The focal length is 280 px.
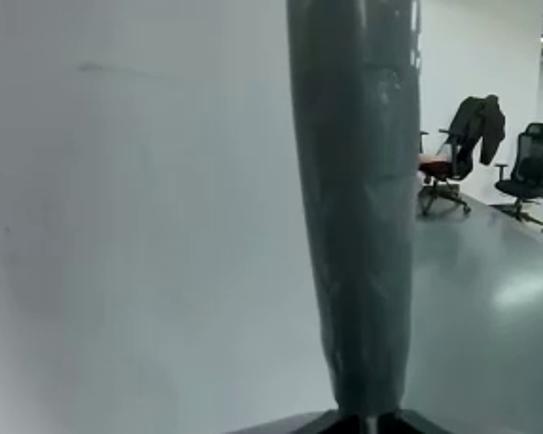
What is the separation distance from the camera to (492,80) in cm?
256.6

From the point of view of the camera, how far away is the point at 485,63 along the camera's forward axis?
2.53 metres

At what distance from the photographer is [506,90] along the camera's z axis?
8.420ft

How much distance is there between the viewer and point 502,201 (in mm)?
2839

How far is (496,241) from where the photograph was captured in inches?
66.39

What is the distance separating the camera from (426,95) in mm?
2744

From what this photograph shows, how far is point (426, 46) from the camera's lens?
2568 millimetres
